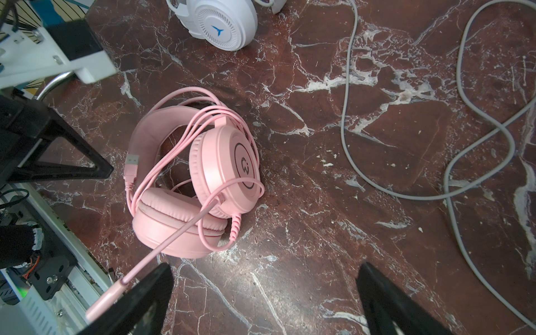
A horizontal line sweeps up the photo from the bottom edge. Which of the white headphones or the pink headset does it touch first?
the pink headset
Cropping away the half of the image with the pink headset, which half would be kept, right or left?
right
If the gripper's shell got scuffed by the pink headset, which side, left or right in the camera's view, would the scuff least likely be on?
right
